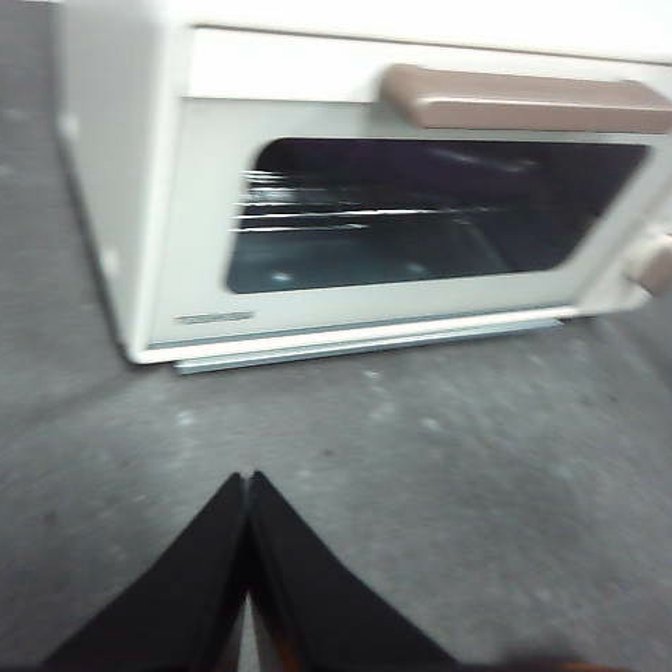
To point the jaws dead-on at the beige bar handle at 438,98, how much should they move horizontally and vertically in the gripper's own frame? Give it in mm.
Move the gripper 64 mm right and 71 mm up.

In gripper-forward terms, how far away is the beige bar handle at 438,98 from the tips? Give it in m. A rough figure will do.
About 0.13 m.

